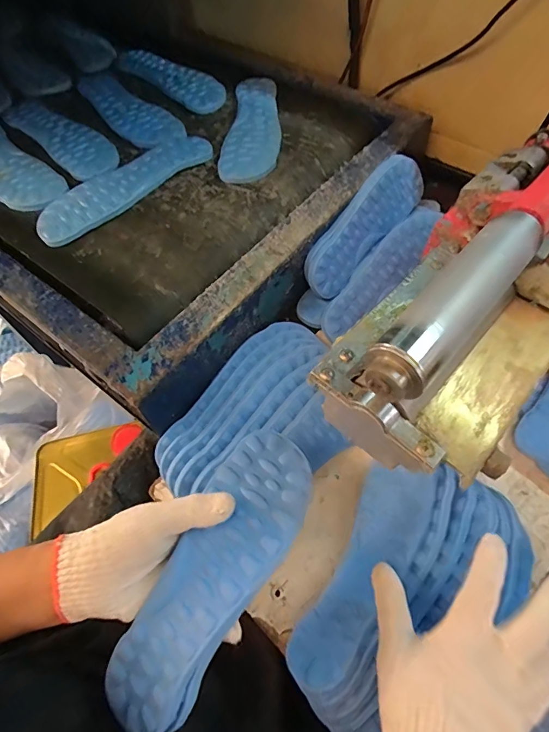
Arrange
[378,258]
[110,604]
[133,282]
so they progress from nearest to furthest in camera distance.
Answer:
1. [110,604]
2. [133,282]
3. [378,258]

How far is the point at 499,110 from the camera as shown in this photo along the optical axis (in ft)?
2.106

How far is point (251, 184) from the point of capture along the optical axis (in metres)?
0.551

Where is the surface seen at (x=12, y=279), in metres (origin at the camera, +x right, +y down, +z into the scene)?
(-0.303, -0.101, 0.475)

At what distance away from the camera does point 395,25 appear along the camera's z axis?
0.563 meters

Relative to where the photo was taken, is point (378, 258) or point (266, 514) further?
point (378, 258)

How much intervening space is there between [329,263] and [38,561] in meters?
0.420

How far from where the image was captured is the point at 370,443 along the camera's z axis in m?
0.284

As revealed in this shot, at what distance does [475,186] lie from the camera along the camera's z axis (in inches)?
13.43

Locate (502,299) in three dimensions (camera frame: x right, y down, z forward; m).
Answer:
(0.174, -0.050, 0.312)

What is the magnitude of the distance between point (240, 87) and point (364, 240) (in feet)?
1.134

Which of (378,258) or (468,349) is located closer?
(468,349)

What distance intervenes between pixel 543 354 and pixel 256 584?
258 mm

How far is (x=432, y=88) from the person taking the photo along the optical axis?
2.035 feet

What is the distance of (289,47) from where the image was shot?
2.180ft

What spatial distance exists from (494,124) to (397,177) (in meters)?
0.267

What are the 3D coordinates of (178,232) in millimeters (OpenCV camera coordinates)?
(-120, -167, 514)

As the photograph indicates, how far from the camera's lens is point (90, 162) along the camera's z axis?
58.1 centimetres

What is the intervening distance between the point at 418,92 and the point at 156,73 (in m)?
0.429

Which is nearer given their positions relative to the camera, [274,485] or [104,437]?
[274,485]

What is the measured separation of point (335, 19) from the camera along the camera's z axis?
62.1 centimetres

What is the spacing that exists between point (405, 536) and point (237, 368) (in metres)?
0.246

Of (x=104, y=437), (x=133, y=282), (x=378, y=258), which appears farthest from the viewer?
(x=104, y=437)
